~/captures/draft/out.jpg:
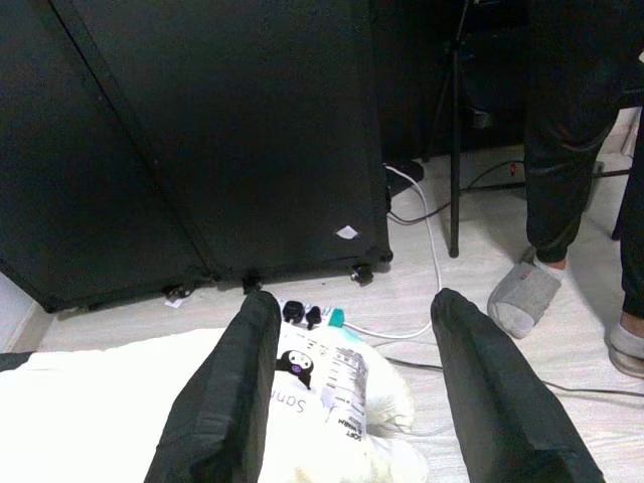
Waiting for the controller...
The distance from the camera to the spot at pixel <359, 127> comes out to 27.8 in.
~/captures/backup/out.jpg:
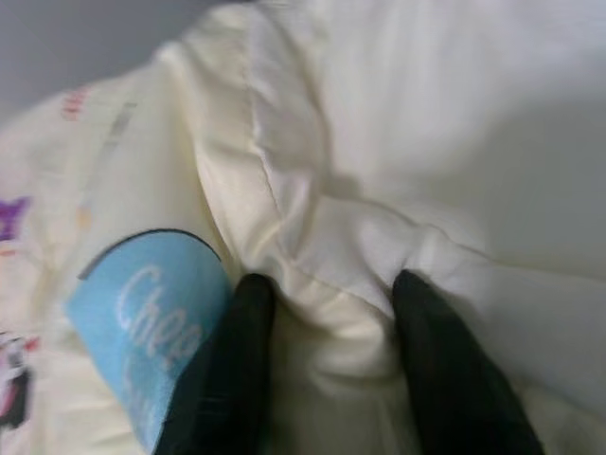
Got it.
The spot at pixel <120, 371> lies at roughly 3.3 in from the camera.
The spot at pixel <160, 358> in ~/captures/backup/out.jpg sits 3.2 in from the camera.
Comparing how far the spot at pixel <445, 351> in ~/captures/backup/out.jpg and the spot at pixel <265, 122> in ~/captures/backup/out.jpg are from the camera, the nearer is the spot at pixel <445, 351> in ~/captures/backup/out.jpg.
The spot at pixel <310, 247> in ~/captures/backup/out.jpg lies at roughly 3.9 in from the camera.
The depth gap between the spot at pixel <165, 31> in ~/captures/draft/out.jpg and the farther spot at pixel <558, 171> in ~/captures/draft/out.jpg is 4.1 in.
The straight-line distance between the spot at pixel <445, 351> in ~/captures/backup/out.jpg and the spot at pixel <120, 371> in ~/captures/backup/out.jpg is 2.7 in.
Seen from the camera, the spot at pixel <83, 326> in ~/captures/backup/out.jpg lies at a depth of 3.7 in.
